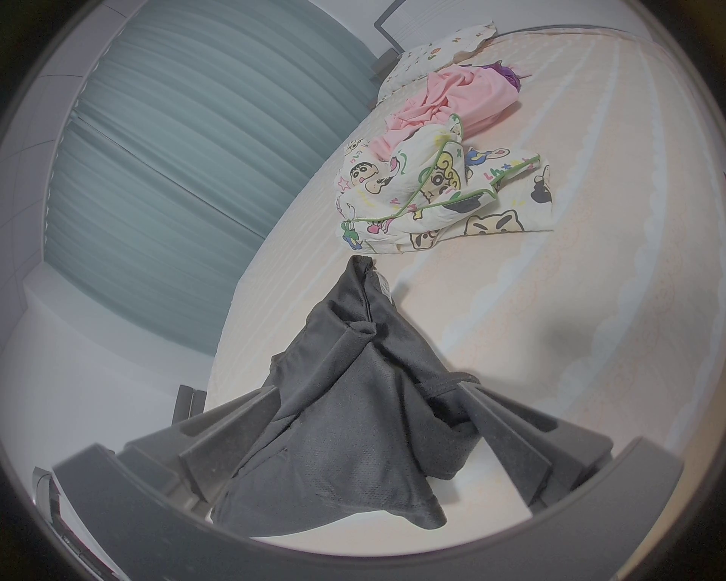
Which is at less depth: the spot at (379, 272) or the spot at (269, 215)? The spot at (379, 272).
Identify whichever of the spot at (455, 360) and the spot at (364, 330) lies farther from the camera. The spot at (364, 330).
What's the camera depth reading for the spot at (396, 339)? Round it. 15 centimeters.
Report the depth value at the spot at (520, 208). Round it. 12 centimeters.
